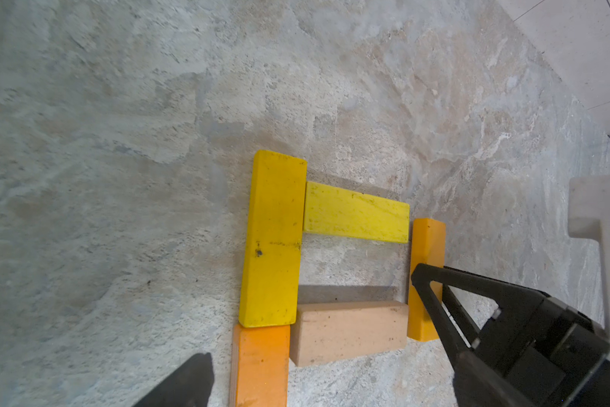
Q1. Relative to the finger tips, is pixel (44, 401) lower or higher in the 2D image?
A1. Lower.

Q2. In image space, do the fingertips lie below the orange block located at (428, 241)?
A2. Yes.

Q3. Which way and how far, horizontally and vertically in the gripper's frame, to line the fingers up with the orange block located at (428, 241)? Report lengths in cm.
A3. 7.6 centimetres to the right, then 2.0 centimetres down.

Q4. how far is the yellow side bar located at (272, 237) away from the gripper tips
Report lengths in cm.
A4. 6.7 centimetres.

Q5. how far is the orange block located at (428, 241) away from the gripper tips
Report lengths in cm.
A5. 13.5 centimetres.

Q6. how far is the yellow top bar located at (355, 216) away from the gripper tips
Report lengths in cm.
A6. 8.9 centimetres.

